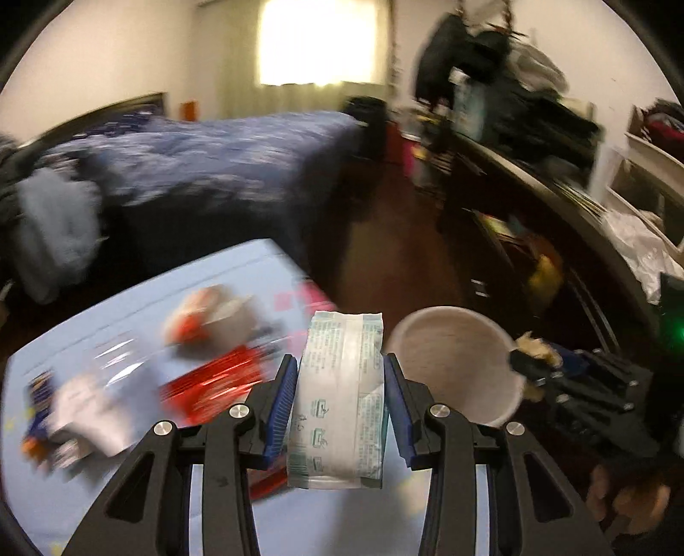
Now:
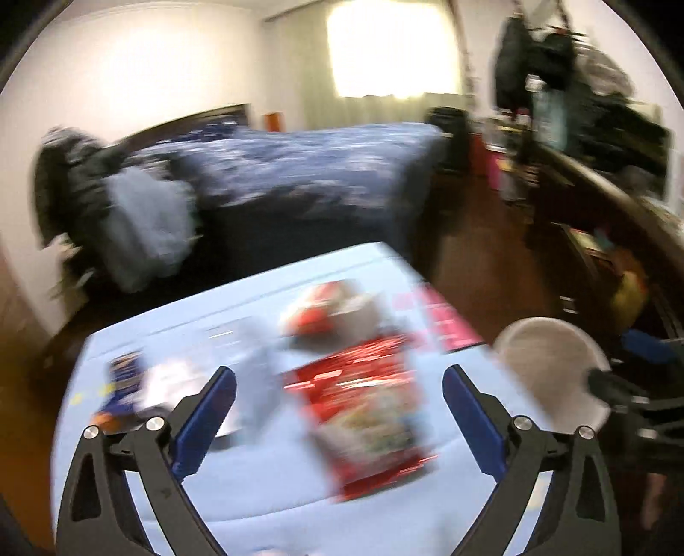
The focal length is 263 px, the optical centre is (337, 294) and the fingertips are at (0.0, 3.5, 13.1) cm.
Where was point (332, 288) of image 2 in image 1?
[209, 294]
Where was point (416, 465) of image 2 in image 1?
[284, 479]
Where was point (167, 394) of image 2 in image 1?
[74, 413]
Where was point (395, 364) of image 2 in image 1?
[261, 372]
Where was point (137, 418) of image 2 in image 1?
[51, 442]
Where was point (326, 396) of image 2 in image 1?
[197, 409]
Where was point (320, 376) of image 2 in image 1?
[192, 388]
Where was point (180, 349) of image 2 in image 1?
[83, 365]
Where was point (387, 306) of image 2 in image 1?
[263, 308]
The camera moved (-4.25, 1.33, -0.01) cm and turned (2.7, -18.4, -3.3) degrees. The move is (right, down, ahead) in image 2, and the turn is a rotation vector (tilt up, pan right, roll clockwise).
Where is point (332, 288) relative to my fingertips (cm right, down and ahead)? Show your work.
In image 1: (209, 294)
Lens distortion: too large to triangulate
Estimated depth ~ 25.9 cm
Right of the camera = (x - centre x) * depth / focal length = (332 - 337) * 25.9 / 263 = -0.5 cm
Down from the camera = (y - centre y) * depth / focal length = (288 - 294) * 25.9 / 263 = -0.6 cm
From the fingertips = (right, down, depth) - fingertips = (-0.5, -0.6, 25.9) - (0.0, 3.5, 13.1) = (-0.5, -4.1, 12.8) cm
Is that point where the fingertips would close? no
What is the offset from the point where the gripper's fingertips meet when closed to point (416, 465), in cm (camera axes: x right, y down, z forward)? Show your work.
In image 1: (284, 479)
Lens distortion: too large to triangulate
Estimated depth ~ 15.2 cm
Right of the camera ~ 5.6 cm
Down from the camera ~ 12.2 cm
From the fingertips = (right, down, depth) - fingertips = (5.6, 12.2, 15.2) - (0.0, 3.5, 13.1) = (5.6, 8.7, 2.1) cm
Is that point where the fingertips would close? no
